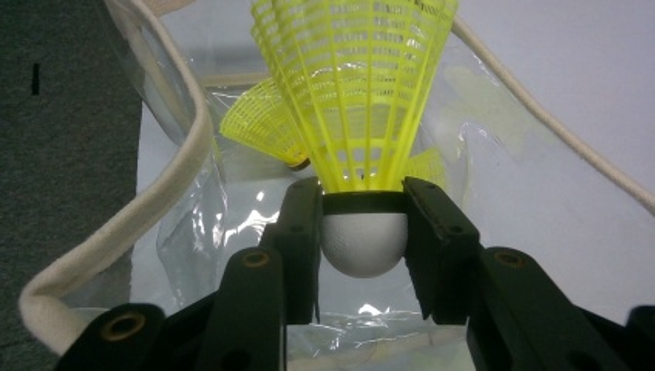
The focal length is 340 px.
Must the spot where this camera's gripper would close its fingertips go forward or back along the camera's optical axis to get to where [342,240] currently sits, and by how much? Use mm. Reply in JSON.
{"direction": "back", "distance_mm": 19}

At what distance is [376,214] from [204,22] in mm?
303

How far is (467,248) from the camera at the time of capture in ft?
0.24

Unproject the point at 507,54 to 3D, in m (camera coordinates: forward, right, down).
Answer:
(0.368, 0.198, -0.144)

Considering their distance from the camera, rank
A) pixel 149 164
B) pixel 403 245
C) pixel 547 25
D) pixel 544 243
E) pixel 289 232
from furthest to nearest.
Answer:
1. pixel 547 25
2. pixel 544 243
3. pixel 149 164
4. pixel 403 245
5. pixel 289 232

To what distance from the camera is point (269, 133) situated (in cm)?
24.3

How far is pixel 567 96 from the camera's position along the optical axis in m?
0.37

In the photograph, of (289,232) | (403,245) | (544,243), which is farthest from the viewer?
(544,243)

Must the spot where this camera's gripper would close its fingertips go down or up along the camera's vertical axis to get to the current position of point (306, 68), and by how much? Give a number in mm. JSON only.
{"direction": "up", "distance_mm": 41}

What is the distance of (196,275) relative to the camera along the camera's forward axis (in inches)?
10.50

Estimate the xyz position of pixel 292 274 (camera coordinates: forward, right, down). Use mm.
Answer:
(76, -8, 20)

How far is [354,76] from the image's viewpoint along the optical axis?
9.5cm

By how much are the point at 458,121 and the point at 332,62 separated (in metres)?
0.28

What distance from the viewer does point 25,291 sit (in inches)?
2.70

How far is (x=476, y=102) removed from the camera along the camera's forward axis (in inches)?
13.59

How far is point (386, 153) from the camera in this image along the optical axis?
0.10 metres

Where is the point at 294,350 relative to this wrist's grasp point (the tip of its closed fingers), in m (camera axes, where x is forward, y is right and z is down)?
(0.140, -0.035, 0.118)

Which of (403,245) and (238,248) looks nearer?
(403,245)

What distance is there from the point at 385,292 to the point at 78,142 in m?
1.00

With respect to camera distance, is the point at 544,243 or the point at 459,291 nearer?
the point at 459,291

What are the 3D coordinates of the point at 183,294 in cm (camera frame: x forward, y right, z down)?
(26.2, -11.4, 8.5)

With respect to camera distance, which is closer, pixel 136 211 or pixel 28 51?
pixel 136 211

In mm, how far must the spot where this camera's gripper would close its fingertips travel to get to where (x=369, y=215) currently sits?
20

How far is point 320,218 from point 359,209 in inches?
0.45

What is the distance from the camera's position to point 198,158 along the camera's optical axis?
0.10 meters

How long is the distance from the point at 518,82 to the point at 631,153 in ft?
0.48

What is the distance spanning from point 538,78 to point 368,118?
1.195ft
